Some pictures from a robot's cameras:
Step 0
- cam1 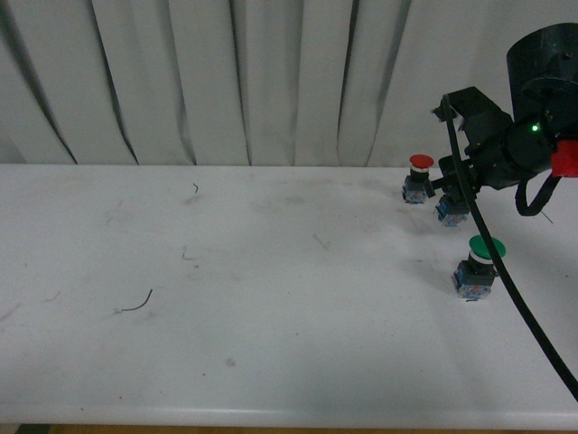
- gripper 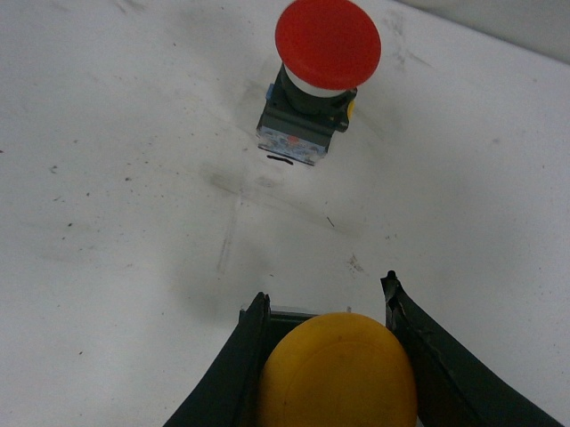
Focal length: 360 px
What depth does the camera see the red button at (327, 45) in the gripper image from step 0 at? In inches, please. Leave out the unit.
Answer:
4.8
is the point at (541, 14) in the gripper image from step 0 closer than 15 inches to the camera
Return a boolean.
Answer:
true
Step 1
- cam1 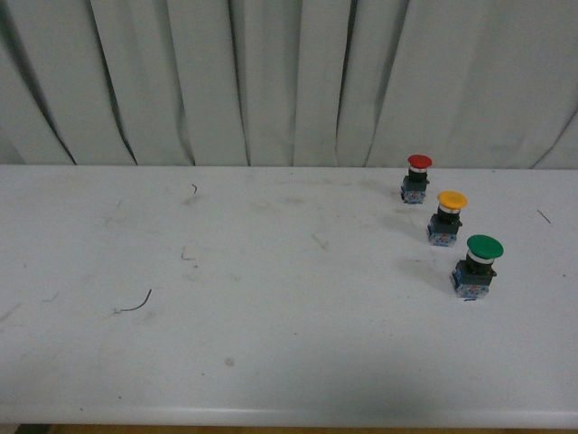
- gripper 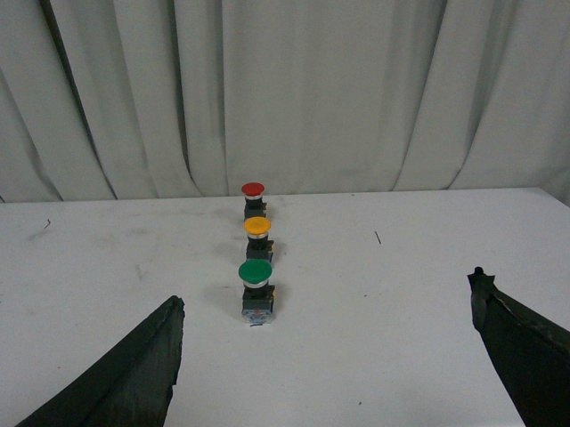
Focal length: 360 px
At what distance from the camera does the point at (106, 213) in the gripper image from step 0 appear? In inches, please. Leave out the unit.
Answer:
6.6
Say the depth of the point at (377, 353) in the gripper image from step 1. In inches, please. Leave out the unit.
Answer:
15.6
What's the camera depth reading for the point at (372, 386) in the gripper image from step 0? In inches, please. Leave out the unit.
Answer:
2.8
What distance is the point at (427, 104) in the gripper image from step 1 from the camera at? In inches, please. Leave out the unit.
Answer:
24.3
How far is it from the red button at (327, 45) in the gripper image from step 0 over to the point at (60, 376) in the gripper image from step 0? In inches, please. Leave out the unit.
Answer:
6.7
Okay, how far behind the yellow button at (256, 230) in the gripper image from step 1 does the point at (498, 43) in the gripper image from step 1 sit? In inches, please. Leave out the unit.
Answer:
3.6
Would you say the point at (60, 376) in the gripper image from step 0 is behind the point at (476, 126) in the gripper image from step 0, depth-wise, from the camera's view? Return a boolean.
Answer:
false
